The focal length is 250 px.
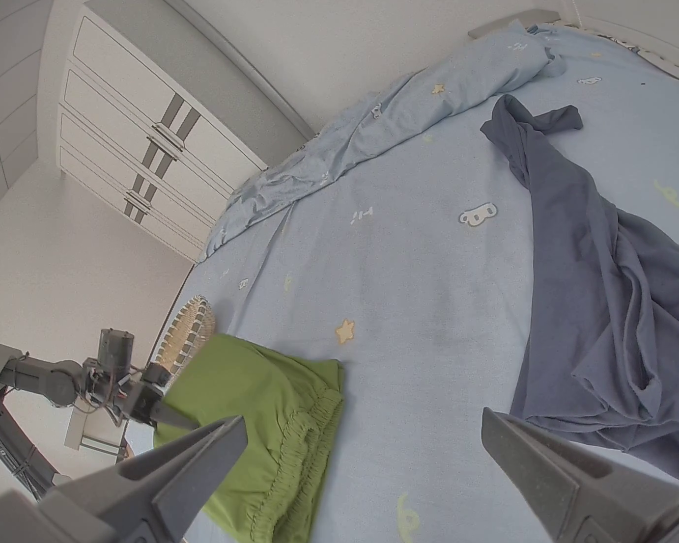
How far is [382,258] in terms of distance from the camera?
379mm

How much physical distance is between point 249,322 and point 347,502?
41.7 centimetres

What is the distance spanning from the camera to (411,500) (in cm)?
16.8

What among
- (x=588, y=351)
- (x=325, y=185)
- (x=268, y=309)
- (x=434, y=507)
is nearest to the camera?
(x=588, y=351)

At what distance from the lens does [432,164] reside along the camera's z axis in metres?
0.440

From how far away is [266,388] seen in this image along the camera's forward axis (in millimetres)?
292

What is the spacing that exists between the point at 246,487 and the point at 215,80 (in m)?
1.747

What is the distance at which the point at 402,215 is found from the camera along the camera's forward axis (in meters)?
0.410

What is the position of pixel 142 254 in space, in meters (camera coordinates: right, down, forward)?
(-1.992, -0.211, 2.220)

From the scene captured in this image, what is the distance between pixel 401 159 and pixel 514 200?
30.2 cm

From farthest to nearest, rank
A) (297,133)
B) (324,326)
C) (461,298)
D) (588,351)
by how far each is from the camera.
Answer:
1. (297,133)
2. (324,326)
3. (461,298)
4. (588,351)

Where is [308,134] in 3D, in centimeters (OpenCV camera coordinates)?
(-22.1, -95.6, 167.1)

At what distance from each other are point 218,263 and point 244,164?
0.693 m

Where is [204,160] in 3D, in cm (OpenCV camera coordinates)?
(-82.1, -68.0, 139.6)

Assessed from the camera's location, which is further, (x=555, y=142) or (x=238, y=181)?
(x=238, y=181)

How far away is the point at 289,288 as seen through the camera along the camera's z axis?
0.510 m

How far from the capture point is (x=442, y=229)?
1.096ft

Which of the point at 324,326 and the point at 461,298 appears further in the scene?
the point at 324,326

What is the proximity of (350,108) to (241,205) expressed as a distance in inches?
21.71

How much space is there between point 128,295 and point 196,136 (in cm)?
185.1

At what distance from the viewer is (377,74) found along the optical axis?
127.5cm

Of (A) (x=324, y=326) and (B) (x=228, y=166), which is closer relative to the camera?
(A) (x=324, y=326)

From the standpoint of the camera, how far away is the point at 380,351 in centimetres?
28.9
